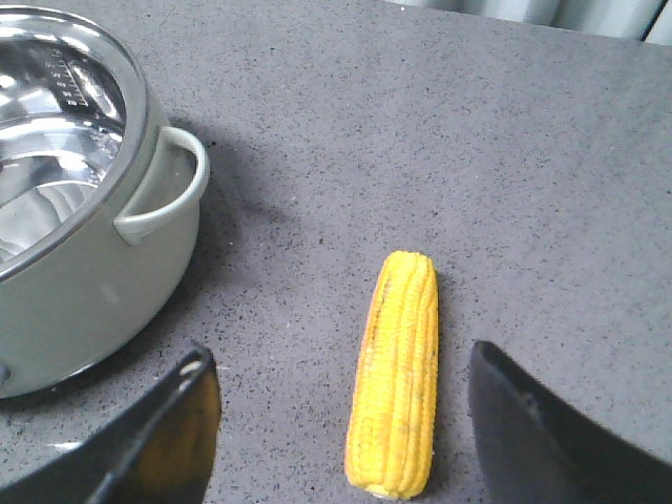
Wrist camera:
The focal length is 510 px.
pixel (299, 324) camera distance ... 37.8 cm
nearer to lens (pixel (414, 394) / pixel (323, 279)) ... pixel (414, 394)
direct distance pixel (274, 302)–pixel (323, 279) ... 4.2 cm
more remote of pixel (337, 40) and pixel (274, 302) ... pixel (337, 40)
pixel (251, 104) depth value ... 50.6 cm
